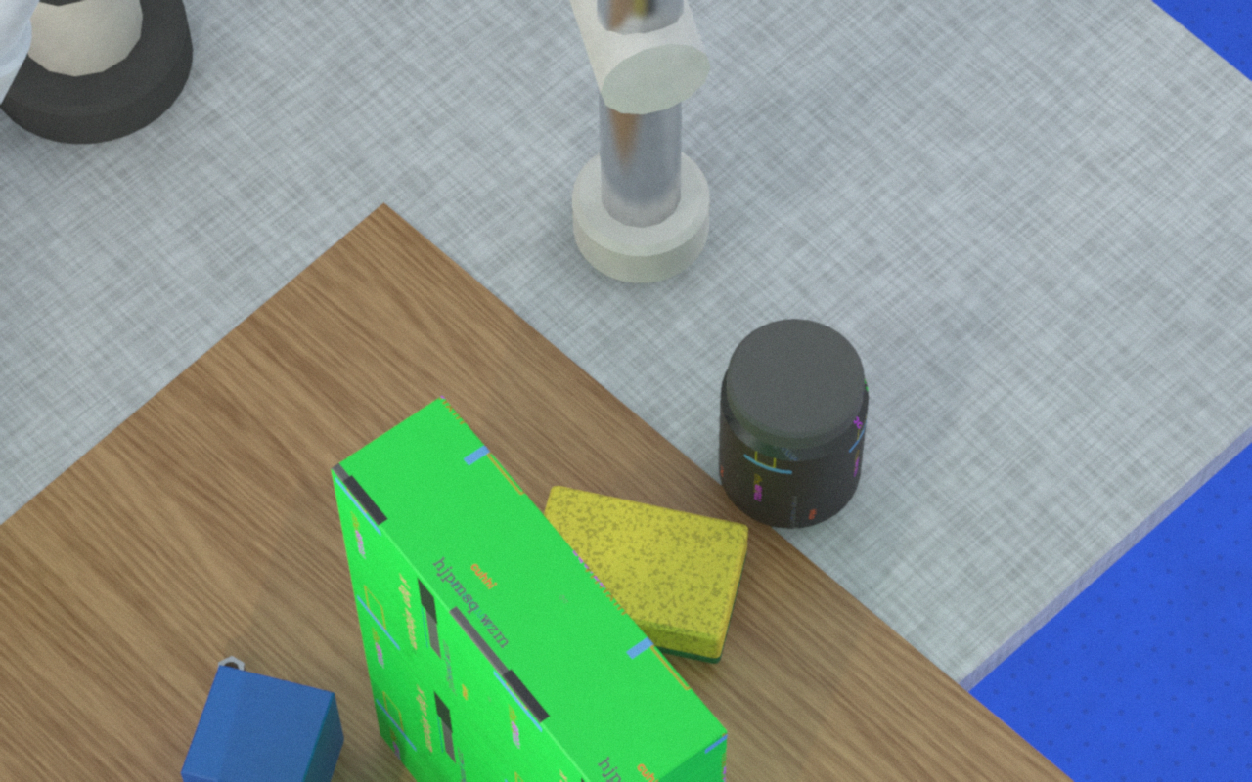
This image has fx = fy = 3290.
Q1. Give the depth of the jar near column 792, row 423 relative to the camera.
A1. 1.59 m.

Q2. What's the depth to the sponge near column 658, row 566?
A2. 1.63 m.

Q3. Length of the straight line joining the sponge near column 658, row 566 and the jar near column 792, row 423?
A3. 0.10 m.

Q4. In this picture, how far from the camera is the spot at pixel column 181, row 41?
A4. 1.79 m.

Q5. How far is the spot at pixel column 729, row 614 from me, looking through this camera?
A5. 1.63 m.

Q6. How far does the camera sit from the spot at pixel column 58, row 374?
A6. 1.72 m.

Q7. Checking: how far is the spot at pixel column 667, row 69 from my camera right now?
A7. 1.59 m.

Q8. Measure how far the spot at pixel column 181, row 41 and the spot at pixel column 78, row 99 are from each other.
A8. 0.07 m.

